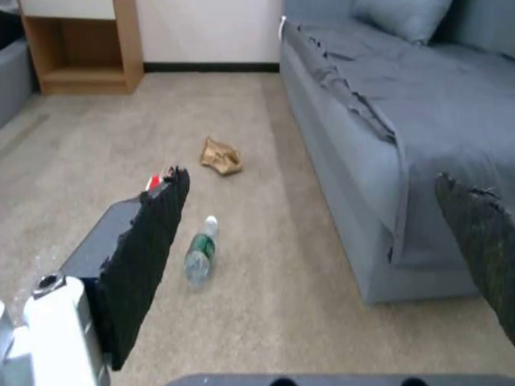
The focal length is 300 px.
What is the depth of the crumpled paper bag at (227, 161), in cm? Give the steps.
Physical size ≈ 16.0 cm
Edges: (202, 149), (241, 168)
Apparent size = √((241 - 202)² + (168 - 149)²) = 43 px
Distance from the camera = focal length × physical size / apparent size = 300 × 16.0 / 43 = 111.6 cm
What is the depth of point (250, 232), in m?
0.842
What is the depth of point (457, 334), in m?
0.648
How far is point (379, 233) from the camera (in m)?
0.594
